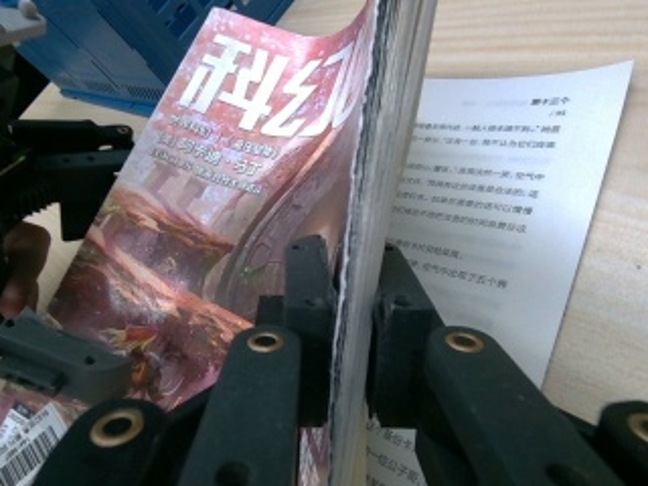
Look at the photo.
(1) When you look at this picture and think about how far things are from the camera, which would you say is nearer, the spot at pixel (310,179) or the white page located at (507,191)?
Solution: The white page located at (507,191) is nearer the lens.
(2) How far do you reckon the blue rack located at (142,51) is from the white page located at (507,191)?
Solution: roughly 20.8 cm
(3) How much distance lies between the spot at pixel (460,361) and the spot at pixel (227,397), point to point?
Solution: I'd say 3.6 cm.
(4) The blue rack located at (142,51) vs the spot at pixel (422,316): is the first one farther from the camera? (yes/no)
Solution: yes
(5) Work out whether the spot at pixel (395,134) or the spot at pixel (227,397) is the more distant one.
Solution: Looks like the spot at pixel (395,134).
(6) Which is closer to where the photo was taken from, the spot at pixel (470,205) or the spot at pixel (432,430)?
Solution: The closer one is the spot at pixel (432,430).
(7) Let me know the depth of the spot at pixel (460,361).
Solution: 6.9 cm, roughly.
(8) What's the 3D distance the spot at pixel (422,316) to the spot at pixel (395,134)?
Solution: About 3.3 cm apart.
